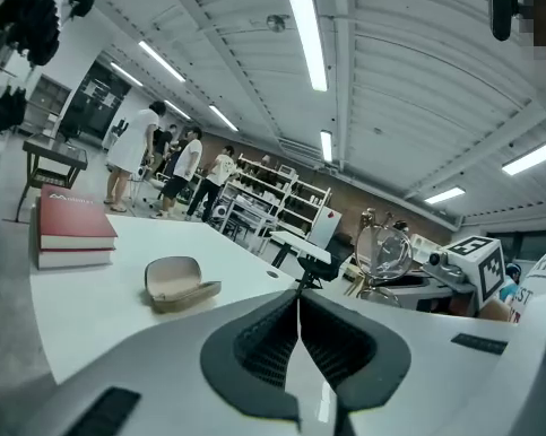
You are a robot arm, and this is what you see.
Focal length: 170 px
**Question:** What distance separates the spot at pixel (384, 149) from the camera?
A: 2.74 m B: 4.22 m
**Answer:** A

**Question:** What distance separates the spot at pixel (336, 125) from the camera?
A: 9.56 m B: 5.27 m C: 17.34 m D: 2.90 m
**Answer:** D

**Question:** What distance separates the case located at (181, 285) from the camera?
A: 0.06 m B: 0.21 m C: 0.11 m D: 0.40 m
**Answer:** D

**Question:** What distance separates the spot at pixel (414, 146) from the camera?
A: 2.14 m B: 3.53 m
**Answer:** A

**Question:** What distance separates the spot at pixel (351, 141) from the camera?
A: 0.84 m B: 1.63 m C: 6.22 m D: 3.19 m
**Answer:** D

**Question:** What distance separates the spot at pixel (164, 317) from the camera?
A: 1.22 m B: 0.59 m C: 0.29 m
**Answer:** C

